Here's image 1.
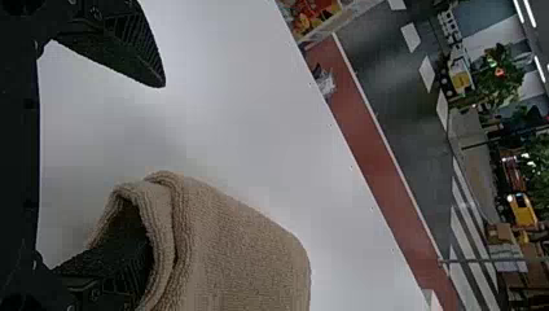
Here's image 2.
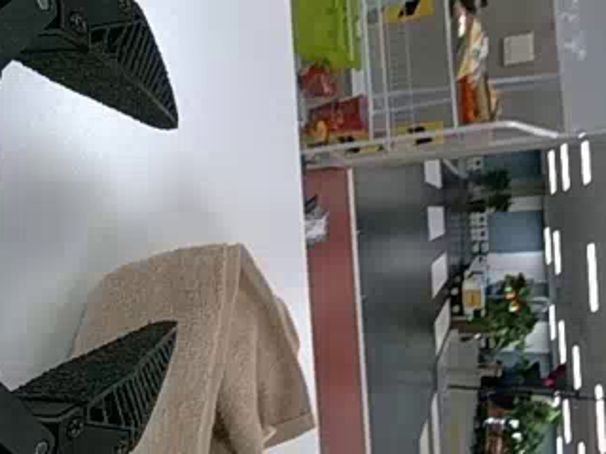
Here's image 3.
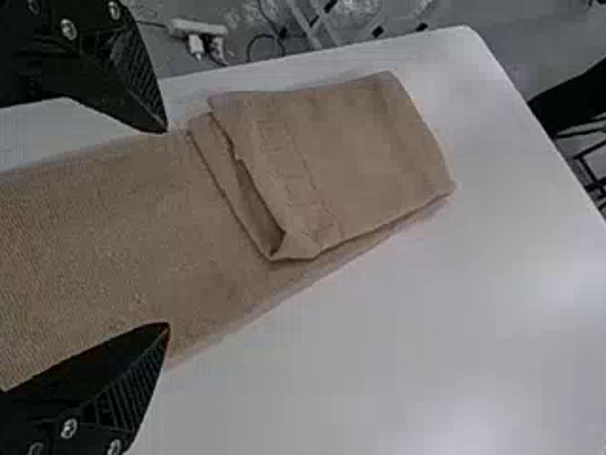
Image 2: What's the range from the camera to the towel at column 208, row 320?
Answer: The depth is 0.23 metres.
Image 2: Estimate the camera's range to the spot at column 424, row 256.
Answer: Around 5.87 metres.
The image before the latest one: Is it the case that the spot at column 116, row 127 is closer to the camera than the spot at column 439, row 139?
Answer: Yes.
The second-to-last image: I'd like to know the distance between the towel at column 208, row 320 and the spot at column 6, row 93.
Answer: Somewhere around 0.15 metres.
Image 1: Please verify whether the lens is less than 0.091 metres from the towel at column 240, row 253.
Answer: No.
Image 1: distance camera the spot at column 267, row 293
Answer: 0.23 metres from the camera.
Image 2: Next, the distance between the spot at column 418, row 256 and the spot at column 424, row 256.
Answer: Straight line: 0.54 metres.
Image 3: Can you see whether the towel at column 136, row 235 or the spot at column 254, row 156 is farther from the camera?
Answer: The spot at column 254, row 156 is further away.
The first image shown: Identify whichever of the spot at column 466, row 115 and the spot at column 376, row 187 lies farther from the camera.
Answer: The spot at column 466, row 115 is the farther one.
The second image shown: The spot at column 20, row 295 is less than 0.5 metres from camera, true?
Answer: Yes.
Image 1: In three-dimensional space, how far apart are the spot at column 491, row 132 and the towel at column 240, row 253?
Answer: About 9.22 metres, straight-line.
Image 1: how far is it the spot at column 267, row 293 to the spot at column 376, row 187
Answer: The distance is about 2.56 metres.
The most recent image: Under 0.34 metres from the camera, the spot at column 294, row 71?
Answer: No.
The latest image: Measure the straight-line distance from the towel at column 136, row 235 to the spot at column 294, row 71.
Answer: Approximately 0.27 metres.
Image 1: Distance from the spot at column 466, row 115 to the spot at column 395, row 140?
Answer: It comes to 5.73 metres.
